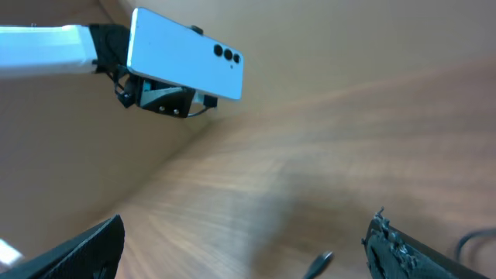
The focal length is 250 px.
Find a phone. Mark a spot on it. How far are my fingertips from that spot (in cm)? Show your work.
Where the fingertips would meet: pixel (245, 231), depth ≈ 9.5 cm
Phone: pixel (178, 57), depth ≈ 28.0 cm
Forward = object depth - fingertip depth = 28.0 - 9.5 = 18.5 cm
Right of the fingertips ≈ -7.4 cm
Down from the fingertips ≈ -12.5 cm
Straight-line distance = sqrt(forward^2 + right^2 + down^2) = sqrt(18.5^2 + (-7.4)^2 + (-12.5)^2) = 23.5 cm
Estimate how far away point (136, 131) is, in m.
0.97
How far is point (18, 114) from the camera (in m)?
0.75
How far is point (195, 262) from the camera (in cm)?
40.1
